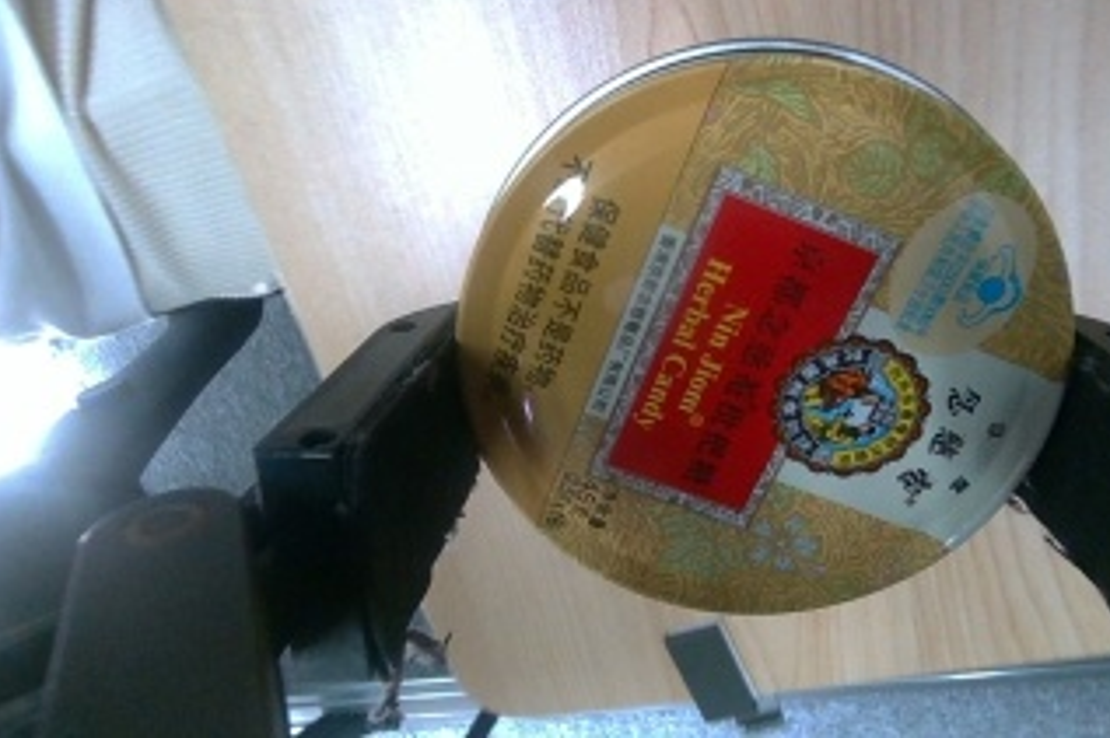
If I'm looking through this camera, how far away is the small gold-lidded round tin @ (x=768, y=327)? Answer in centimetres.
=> 8.1 cm
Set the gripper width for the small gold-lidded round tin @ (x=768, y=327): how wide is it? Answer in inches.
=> 2.7 in
